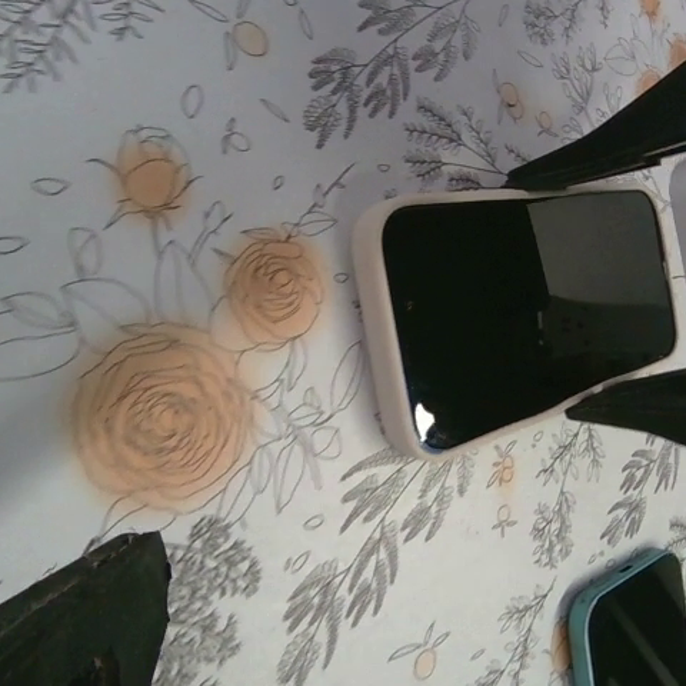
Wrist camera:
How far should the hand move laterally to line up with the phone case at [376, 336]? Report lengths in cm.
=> For the phone case at [376, 336]: 1.5 centimeters to the left.
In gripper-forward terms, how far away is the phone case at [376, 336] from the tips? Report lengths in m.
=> The phone case at [376, 336]: 0.082 meters.
